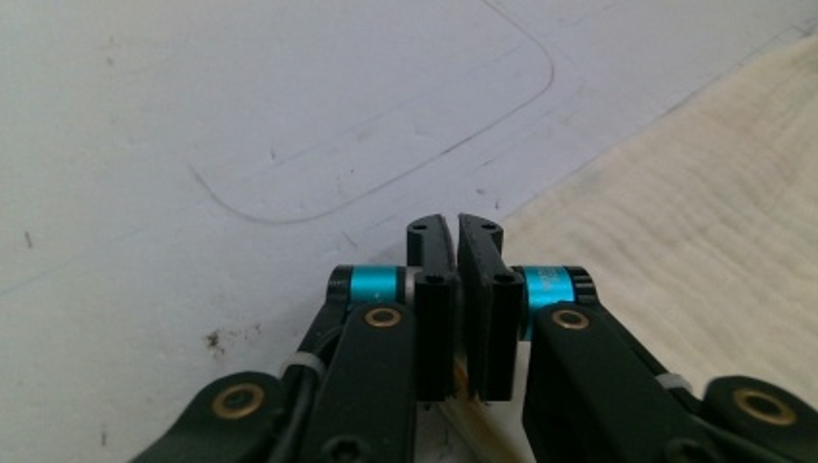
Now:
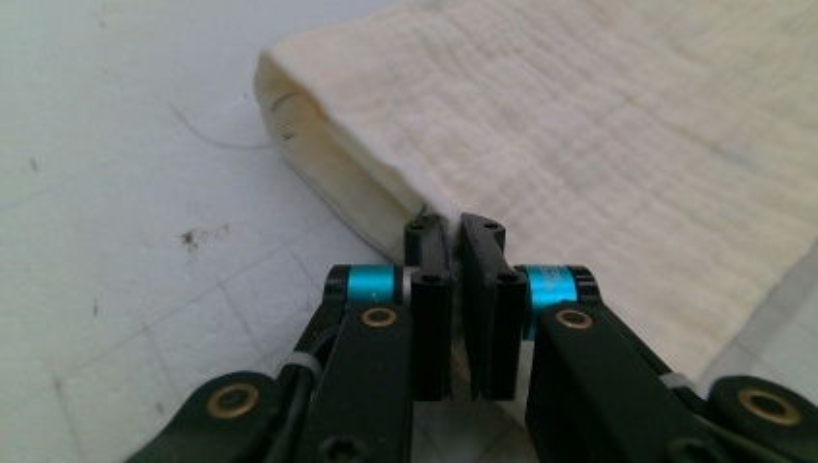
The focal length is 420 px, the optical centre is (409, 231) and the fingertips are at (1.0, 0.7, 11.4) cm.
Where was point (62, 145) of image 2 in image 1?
[63, 215]
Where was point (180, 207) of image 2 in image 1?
[202, 299]
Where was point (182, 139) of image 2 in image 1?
[202, 210]
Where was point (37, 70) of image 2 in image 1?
[34, 117]
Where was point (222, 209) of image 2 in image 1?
[252, 302]
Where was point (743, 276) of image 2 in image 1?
out of view
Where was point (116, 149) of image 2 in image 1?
[126, 221]
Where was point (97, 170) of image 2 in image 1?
[104, 249]
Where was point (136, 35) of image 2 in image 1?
[147, 76]
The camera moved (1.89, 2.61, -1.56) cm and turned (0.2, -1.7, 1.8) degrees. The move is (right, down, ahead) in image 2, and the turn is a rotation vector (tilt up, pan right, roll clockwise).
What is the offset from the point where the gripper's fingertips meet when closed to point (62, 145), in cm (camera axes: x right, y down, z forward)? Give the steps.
Match in image 1: (63, 215)
Lens distortion: small
Corrected for the turn = (63, 215) rotated by (-0.2, 1.7, -1.8) degrees = (83, 227)
Shift in y = 227 - 145 = 82 px
Pixels from centre = 227 - 231 = -4 px
Depth = (focal length * move down - pixels from centre * move ahead) / shift = (420 * 2.61 - (-4) * (-1.56)) / 82 = (1096.2 - 6.24) / 82 = 1089.96 / 82 = 13.3 cm
Right of the camera = (x - centre x) * depth / focal length = (62 - 409) * 13.3 / 420 = -11.0 cm
Down from the camera = (y - centre y) * depth / focal length = (145 - 231) * 13.3 / 420 = -2.7 cm
From the fingertips = (right, down, depth) - fingertips = (-11.0, -2.7, 13.3) - (1.0, 0.7, 11.4) = (-12.0, -3.4, 1.9) cm
Is that point where the fingertips would close? no
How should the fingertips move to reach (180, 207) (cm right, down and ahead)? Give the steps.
Match in image 1: (202, 299)
Lens distortion: small
Corrected for the turn = (202, 299) rotated by (-0.2, 1.7, -1.8) degrees = (219, 306)
Shift in y = 306 - 207 = 99 px
Pixels from centre = 306 - 231 = 75 px
Depth = (focal length * move down - pixels from centre * move ahead) / shift = (420 * 2.61 - 75 * (-1.56)) / 99 = (1096.2 - (-117)) / 99 = 1213.2 / 99 = 12.3 cm
Right of the camera = (x - centre x) * depth / focal length = (180 - 409) * 12.3 / 420 = -6.7 cm
Down from the camera = (y - centre y) * depth / focal length = (207 - 231) * 12.3 / 420 = -0.7 cm
From the fingertips = (right, down, depth) - fingertips = (-6.7, -0.7, 12.3) - (1.0, 0.7, 11.4) = (-7.7, -1.4, 0.9) cm
Is that point where the fingertips would close? no
